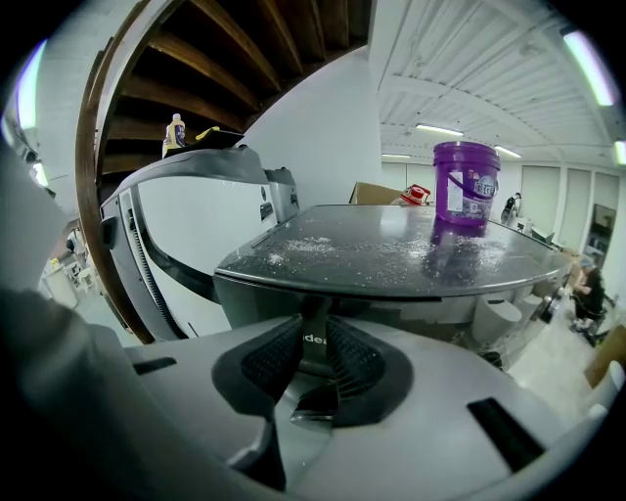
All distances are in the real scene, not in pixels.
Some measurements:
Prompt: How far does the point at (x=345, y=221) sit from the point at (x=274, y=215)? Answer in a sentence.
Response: The distance is about 17.2 in.

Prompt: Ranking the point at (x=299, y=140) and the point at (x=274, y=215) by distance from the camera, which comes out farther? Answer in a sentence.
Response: The point at (x=299, y=140) is more distant.

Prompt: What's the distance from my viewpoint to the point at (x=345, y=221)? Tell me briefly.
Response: 10.9 in, roughly.

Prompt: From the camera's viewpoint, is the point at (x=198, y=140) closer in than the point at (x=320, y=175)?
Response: Yes

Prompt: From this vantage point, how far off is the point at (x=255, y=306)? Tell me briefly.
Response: Approximately 5.2 in.

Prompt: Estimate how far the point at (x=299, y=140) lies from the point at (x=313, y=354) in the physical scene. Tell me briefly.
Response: 63.5 in or so.

